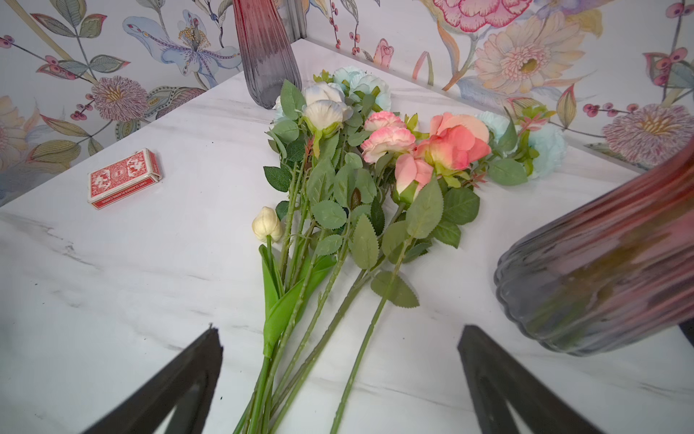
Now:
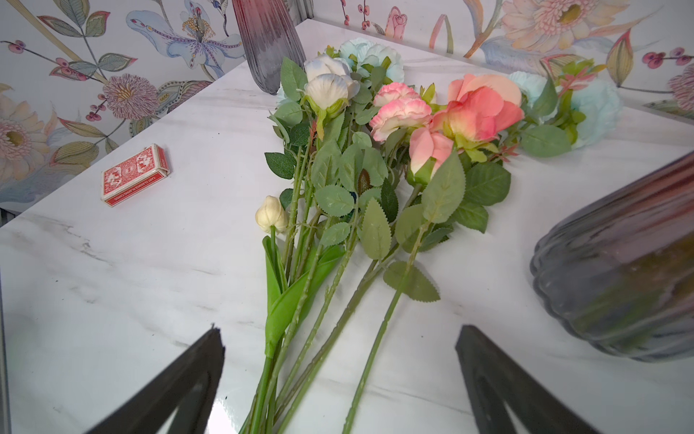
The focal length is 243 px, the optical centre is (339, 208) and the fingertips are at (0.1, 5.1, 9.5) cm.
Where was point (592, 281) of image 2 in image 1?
[541, 290]
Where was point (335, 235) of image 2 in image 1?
[329, 246]
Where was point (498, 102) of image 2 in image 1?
[470, 139]
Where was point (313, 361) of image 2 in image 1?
[306, 361]
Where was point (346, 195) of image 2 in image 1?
[339, 210]
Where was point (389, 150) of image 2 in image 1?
[378, 171]
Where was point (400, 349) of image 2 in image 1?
[384, 349]
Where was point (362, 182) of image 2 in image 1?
[353, 199]
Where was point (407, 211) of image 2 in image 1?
[392, 226]
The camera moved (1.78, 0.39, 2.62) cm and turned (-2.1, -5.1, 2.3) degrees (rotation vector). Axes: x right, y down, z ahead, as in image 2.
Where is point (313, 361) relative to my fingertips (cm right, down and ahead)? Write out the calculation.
Match in image 1: (306, 361)
Lens distortion: small
Corrected for the turn = (306, 361) rotated by (2.1, 5.1, -2.3) degrees = (334, 349)
Shift in x = 334 - 313 = 21 px
Pixels from centre = 334 - 339 = -5 px
Depth = (focal length · move right - pixels from centre · move ahead) / shift = (243 · 1.78 - (-5) · 2.62) / 21 = (432.54 - (-13.1)) / 21 = 445.64 / 21 = 21.2 cm
Right of the camera ≈ -2.2 cm
Down from the camera ≈ 12.5 cm
From the fingertips = (right, down, depth) - fingertips = (-2.2, 12.5, 21.2) - (0.1, 5.1, 9.5) = (-2.3, 7.4, 11.7) cm
Would closing now pinch that exact spot? no
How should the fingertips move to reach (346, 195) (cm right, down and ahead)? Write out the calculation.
Match in image 1: (339, 210)
Lens distortion: small
Corrected for the turn = (339, 210) rotated by (2.1, 5.1, -2.3) degrees = (361, 201)
Shift in x = 361 - 346 = 15 px
Pixels from centre = 361 - 339 = 22 px
Depth = (focal length · move right - pixels from centre · move ahead) / shift = (243 · 1.78 - 22 · 2.62) / 15 = (432.54 - 57.64) / 15 = 374.9 / 15 = 25.0 cm
Right of the camera = (x - centre x) · depth / focal length = (346 - 339) · 25.0 / 243 = 0.7 cm
Down from the camera = (y - centre y) · depth / focal length = (195 - 208) · 25.0 / 243 = -1.3 cm
From the fingertips = (right, down, depth) - fingertips = (0.7, -1.3, 25.0) - (0.1, 5.1, 9.5) = (0.6, -6.4, 15.5) cm
Would closing now pinch that exact spot? no
